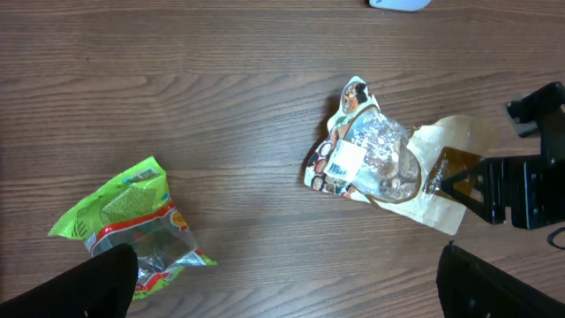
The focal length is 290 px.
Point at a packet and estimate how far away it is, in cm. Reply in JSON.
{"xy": [372, 163], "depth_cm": 36.6}
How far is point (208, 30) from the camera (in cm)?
38.1
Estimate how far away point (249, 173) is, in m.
0.380
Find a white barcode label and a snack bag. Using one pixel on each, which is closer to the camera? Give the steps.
White barcode label: at (348, 155), depth: about 36.3 cm
Snack bag: at (128, 215), depth: about 30.8 cm
Comparison: 30.8 < 36.3
Closer to the camera: snack bag
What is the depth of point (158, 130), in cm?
36.6
